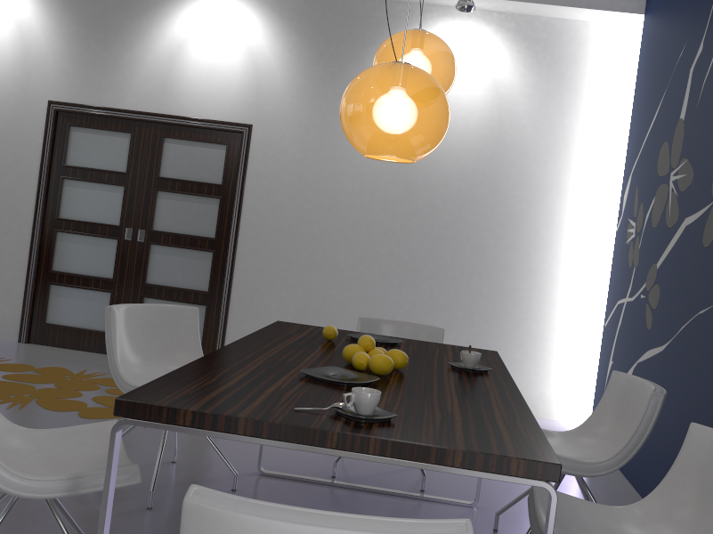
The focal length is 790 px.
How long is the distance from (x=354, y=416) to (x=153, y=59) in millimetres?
5253

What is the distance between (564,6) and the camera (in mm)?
5934

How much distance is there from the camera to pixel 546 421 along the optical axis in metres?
6.24

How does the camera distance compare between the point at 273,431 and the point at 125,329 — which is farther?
the point at 125,329

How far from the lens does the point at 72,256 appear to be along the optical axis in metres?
6.73

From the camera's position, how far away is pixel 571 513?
8.28 ft

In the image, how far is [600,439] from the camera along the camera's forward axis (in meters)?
3.48

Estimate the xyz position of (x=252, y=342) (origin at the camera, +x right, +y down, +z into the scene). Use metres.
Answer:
(-0.42, 0.31, 3.23)

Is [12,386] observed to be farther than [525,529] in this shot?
Yes

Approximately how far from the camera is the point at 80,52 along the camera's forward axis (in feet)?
21.8

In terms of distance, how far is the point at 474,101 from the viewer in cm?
632

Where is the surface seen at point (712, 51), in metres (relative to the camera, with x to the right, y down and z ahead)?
(1.91, -1.16, 4.16)

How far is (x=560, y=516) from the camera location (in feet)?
8.16

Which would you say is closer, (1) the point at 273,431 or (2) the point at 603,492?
(1) the point at 273,431

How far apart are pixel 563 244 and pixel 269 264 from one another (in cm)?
240

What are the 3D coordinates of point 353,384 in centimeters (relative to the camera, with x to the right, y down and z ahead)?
(-1, 38, 257)

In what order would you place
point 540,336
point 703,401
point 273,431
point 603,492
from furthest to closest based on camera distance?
point 540,336 > point 603,492 > point 703,401 > point 273,431

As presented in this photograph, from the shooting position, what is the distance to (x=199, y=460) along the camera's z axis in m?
4.16

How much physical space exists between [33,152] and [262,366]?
4831 millimetres

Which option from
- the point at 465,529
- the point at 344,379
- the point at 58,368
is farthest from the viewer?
the point at 58,368

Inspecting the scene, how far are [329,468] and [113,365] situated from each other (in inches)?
52.6

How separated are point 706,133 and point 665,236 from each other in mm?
737

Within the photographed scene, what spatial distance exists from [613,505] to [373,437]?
2.81m
